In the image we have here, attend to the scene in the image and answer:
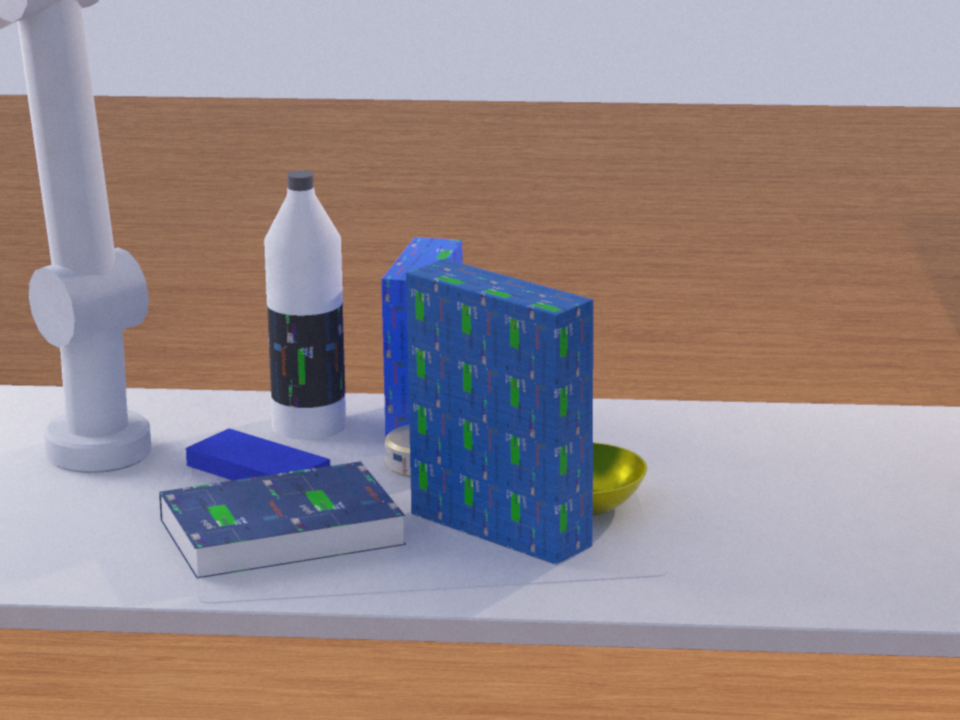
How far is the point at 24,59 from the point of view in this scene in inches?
118.60

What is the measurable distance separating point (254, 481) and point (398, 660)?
4.833 ft

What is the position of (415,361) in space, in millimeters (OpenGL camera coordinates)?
(-69, -2, -2924)

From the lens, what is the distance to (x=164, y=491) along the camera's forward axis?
2.975 m

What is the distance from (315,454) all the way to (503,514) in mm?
292

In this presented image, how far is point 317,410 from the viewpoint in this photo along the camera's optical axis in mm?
3189

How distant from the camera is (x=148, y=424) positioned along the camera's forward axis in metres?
3.163

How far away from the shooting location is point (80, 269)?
10.024 ft

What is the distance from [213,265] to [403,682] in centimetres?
210.6

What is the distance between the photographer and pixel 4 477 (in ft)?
10.192

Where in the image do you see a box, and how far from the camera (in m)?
[248, 456], 3.092 m

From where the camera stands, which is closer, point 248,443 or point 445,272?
point 445,272

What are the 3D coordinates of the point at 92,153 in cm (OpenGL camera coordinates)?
(-43.0, 22.9, -303.7)

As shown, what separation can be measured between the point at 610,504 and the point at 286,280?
473 millimetres

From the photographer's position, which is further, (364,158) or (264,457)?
(364,158)

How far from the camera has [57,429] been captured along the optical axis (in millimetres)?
3146

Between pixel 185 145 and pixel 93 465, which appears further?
pixel 185 145

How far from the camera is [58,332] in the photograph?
3.071 m
